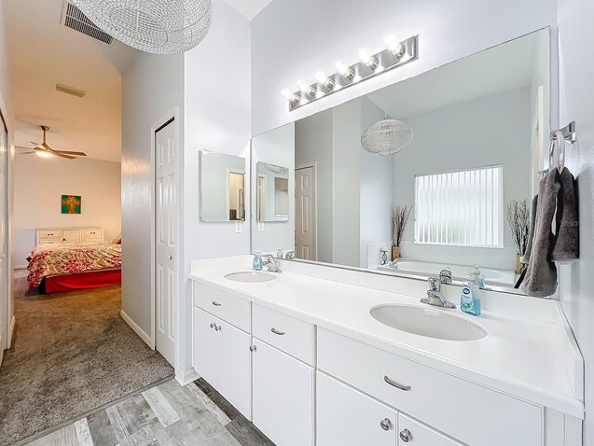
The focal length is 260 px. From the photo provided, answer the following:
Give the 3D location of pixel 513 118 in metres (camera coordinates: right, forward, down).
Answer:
(0.95, 1.16, -0.46)

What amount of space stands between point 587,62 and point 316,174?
4.73ft

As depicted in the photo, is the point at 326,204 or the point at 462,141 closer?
the point at 462,141

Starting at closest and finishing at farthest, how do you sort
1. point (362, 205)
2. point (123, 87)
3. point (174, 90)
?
point (362, 205), point (174, 90), point (123, 87)

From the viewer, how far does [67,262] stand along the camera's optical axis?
4392 mm

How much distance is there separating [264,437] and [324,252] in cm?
113

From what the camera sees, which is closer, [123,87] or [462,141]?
[462,141]

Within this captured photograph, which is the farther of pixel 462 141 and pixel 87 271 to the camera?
pixel 87 271

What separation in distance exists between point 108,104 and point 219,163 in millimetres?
3406

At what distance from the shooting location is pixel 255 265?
213cm

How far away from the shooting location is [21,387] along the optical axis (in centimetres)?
188

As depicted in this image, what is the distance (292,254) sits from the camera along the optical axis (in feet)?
6.84

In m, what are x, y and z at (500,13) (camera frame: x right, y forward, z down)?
(0.87, 1.13, -0.90)

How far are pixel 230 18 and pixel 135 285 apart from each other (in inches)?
108

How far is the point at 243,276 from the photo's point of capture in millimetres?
2061

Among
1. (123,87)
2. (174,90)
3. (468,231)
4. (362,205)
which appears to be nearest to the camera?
(468,231)

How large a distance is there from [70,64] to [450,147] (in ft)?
13.3

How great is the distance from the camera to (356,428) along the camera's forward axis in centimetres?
99

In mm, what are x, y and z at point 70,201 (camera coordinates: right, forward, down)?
(-5996, 6926, -579)

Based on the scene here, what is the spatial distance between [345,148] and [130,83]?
9.03ft

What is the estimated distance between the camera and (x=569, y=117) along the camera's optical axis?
805mm

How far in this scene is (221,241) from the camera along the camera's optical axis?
7.04ft

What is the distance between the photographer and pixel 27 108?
166 inches
